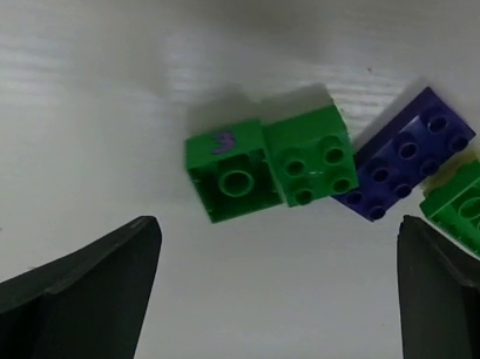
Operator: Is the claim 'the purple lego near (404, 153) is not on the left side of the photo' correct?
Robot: yes
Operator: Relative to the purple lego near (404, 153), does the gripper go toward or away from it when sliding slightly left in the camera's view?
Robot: away from
